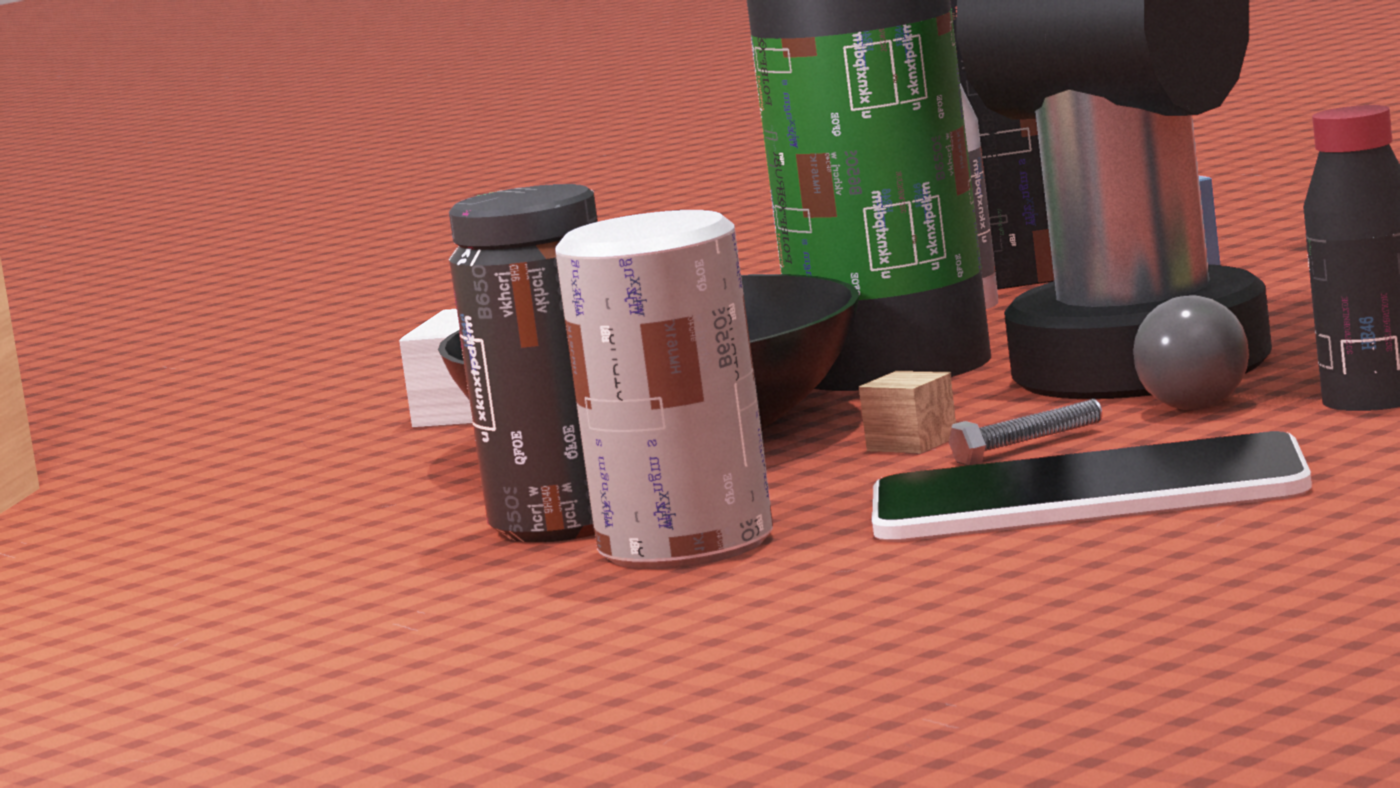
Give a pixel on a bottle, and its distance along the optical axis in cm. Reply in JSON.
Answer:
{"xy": [1355, 258], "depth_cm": 147.8}

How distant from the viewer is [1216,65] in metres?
1.571

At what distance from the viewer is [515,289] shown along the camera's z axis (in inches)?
56.21

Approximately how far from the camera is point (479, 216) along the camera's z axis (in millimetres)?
1429

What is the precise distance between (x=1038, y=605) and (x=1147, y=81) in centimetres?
33.6

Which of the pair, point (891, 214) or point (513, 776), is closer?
point (513, 776)

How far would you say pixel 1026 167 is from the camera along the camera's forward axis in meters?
1.827

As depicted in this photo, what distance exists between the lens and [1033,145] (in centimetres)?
182.5

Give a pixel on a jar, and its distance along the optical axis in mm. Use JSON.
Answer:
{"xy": [522, 358], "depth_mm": 1433}

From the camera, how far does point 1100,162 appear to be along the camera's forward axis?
1569 mm

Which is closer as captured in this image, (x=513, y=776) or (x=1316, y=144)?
(x=513, y=776)

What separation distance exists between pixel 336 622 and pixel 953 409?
293 millimetres

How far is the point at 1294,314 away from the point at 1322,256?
0.205 meters

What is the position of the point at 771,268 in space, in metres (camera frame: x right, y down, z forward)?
(0.037, -0.065, 1.977)

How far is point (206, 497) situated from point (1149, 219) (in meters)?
0.413

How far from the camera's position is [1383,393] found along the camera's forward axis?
148.8 cm

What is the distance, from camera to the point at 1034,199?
1.830m

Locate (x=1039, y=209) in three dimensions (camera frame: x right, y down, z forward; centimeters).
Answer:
(16.3, -8.9, 183.1)

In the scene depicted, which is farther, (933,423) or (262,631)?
(933,423)
